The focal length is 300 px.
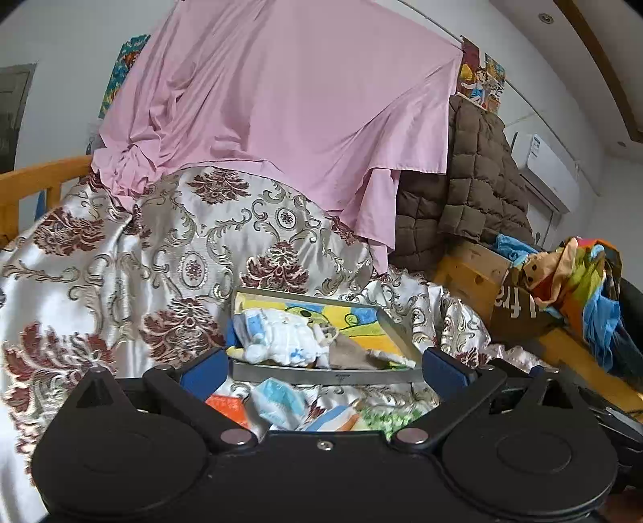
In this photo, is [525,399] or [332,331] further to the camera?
[332,331]

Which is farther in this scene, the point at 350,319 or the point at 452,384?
the point at 350,319

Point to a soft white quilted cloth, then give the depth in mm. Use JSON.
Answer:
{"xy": [281, 336], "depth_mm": 439}

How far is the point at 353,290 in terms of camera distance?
0.80m

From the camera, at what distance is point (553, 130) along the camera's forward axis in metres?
1.52

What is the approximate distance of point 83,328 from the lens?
0.26 m

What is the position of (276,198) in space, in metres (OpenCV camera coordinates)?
(-0.133, -0.217, 0.797)

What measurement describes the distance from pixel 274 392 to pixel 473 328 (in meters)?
0.52

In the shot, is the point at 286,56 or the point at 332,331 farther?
the point at 286,56

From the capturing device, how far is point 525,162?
1359 mm

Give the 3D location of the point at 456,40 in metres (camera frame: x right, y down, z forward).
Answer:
(0.680, -1.229, 1.085)

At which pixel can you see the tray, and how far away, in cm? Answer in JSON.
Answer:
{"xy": [322, 376], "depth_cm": 44.5}

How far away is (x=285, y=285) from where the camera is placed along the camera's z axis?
2.309 feet

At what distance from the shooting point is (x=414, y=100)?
0.93 meters

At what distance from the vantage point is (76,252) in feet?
1.10

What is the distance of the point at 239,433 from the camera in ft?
0.20

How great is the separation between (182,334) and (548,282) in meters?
0.72

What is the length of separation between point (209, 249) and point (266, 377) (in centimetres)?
32.2

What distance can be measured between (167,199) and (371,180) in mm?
611
